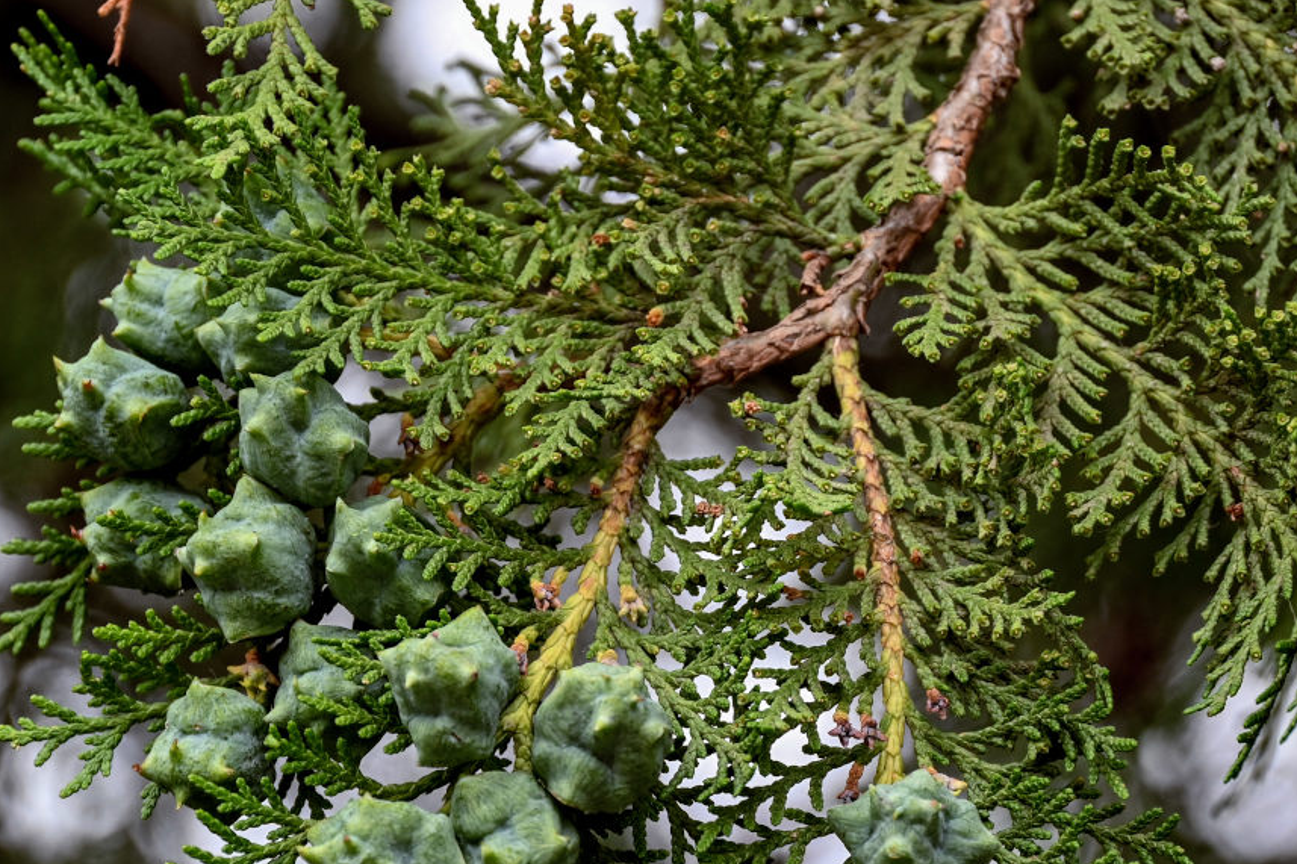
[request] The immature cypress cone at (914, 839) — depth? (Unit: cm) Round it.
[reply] 16 centimeters
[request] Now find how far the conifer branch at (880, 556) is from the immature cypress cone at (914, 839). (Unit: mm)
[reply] 41 millimeters
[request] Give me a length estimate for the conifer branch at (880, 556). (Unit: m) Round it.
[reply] 0.05 meters
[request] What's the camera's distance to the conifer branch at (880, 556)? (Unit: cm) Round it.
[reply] 19 centimeters
